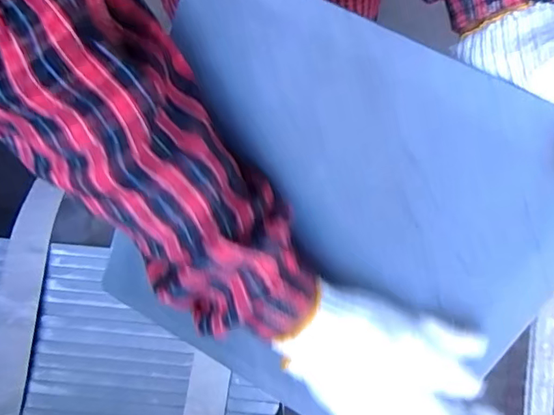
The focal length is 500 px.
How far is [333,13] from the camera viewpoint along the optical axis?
0.993ft

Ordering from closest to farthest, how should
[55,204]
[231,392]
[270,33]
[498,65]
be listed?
[498,65], [270,33], [231,392], [55,204]

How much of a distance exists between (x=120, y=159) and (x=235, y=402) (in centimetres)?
28.7

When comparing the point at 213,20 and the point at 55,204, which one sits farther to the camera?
the point at 55,204

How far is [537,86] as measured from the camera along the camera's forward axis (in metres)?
0.279

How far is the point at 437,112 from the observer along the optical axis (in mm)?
306

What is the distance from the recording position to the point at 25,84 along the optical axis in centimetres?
20.8

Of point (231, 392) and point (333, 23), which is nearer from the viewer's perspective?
point (333, 23)

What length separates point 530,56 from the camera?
27.7 centimetres

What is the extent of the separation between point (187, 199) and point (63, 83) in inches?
3.43

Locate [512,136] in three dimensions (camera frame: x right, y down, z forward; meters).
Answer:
(0.139, -0.042, 0.296)

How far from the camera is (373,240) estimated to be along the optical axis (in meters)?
0.346

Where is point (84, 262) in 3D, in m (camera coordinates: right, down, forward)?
(-0.186, 0.053, 0.479)

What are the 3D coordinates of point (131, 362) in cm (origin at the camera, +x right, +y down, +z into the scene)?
(-13.3, 14.1, 45.5)

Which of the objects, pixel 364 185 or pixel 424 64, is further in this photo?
pixel 364 185

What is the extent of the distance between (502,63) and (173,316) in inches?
12.70

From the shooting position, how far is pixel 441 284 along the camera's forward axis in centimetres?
34.0

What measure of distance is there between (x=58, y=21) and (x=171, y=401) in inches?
13.70

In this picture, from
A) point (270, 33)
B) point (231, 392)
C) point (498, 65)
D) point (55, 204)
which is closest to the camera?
point (498, 65)

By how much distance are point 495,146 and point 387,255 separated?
100 mm

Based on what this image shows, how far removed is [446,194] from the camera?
1.052ft

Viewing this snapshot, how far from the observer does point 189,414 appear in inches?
17.31

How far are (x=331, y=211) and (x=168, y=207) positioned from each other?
0.125 meters
